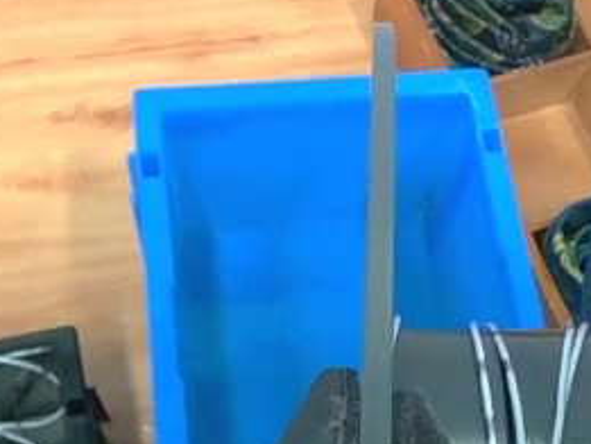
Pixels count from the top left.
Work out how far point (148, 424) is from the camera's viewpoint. It's 46.5 cm away.
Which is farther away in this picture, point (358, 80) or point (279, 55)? I think point (279, 55).
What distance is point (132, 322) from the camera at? 48.8 cm or so.
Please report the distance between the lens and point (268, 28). Around 57.2 cm.
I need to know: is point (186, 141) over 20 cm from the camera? Yes
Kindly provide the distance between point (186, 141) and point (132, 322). 10.6 cm
